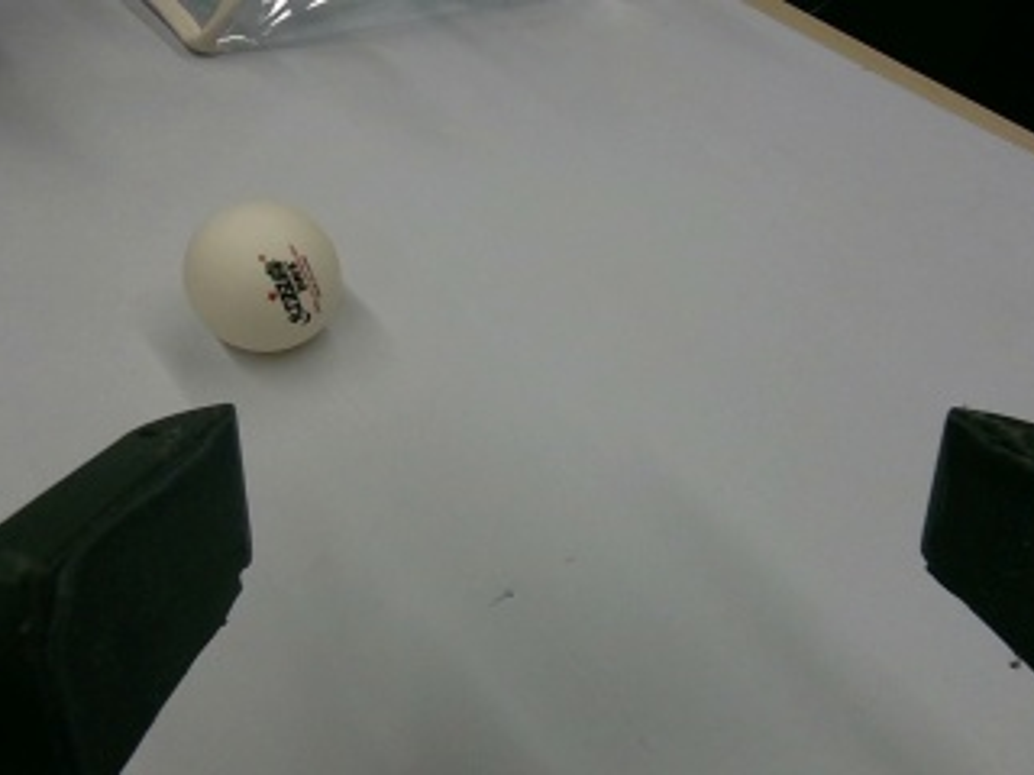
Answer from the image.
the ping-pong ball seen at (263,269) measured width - 38 mm
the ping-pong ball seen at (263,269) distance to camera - 170 mm
